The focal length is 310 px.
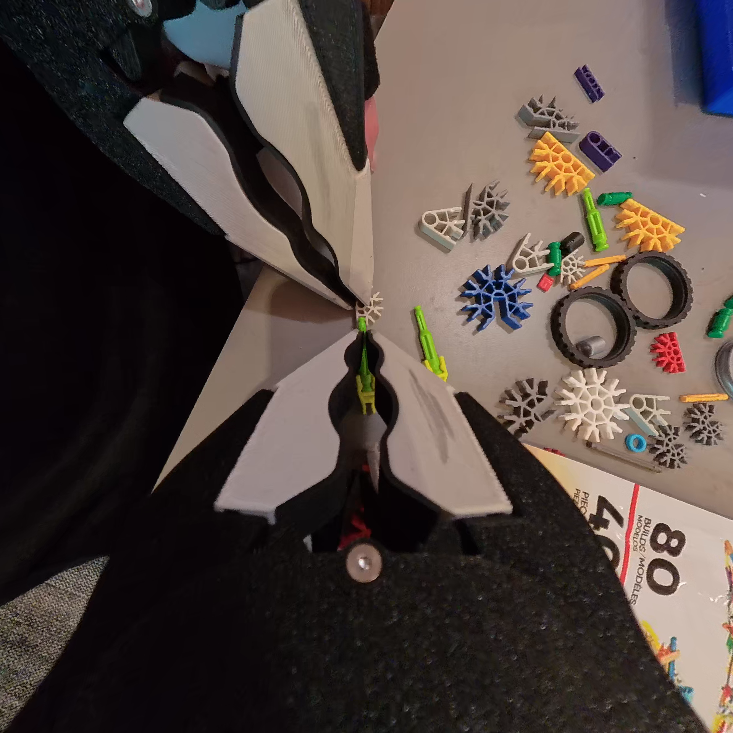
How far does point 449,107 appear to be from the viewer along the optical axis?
0.180 meters

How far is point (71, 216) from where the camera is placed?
123 mm

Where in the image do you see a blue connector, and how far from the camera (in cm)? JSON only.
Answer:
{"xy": [496, 297], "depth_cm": 16.2}

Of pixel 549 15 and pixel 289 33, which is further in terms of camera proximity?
pixel 549 15

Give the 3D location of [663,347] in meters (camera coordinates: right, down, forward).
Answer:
(0.163, -0.010, 0.169)

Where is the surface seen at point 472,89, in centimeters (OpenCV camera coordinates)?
(6.3, -16.4, 18.3)

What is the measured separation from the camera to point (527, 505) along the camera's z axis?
0.065m

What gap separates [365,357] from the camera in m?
0.143

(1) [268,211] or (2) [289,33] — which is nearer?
(2) [289,33]

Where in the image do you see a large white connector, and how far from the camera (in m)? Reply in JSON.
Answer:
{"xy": [591, 404], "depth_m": 0.166}

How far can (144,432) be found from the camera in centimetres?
14.6

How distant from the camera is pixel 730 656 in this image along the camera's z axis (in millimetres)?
149

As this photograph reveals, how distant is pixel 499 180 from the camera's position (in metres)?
0.177

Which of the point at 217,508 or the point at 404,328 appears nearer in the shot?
the point at 217,508

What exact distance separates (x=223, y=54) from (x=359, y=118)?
0.161ft

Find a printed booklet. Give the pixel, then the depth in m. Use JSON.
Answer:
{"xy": [654, 563], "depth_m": 0.146}

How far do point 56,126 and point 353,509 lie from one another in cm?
20.5

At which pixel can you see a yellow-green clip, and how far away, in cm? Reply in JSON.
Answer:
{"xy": [365, 390], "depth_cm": 15.0}

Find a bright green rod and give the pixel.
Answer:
(364, 357)

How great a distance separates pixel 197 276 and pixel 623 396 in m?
0.239

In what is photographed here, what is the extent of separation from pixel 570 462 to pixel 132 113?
8.42 inches

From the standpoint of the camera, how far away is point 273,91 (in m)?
0.084

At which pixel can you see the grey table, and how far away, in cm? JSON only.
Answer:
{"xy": [456, 99], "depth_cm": 18.1}
